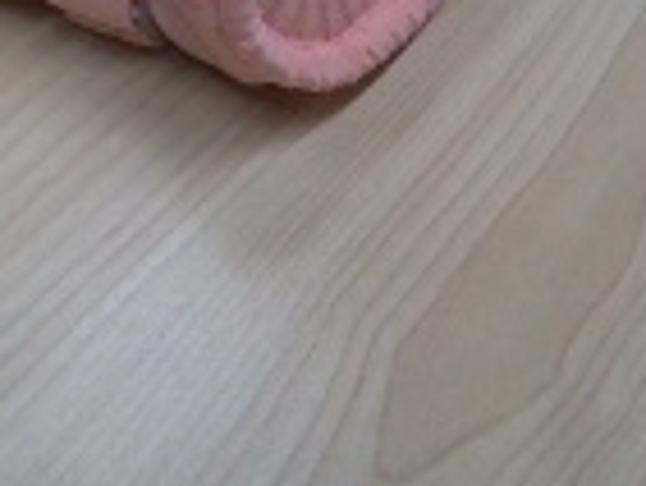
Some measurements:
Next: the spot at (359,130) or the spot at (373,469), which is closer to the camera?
spot at (373,469)
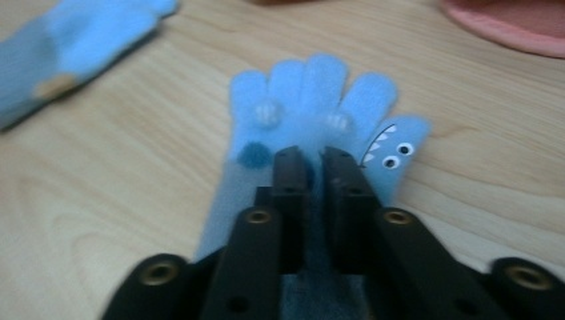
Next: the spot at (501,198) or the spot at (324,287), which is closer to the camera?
spot at (324,287)
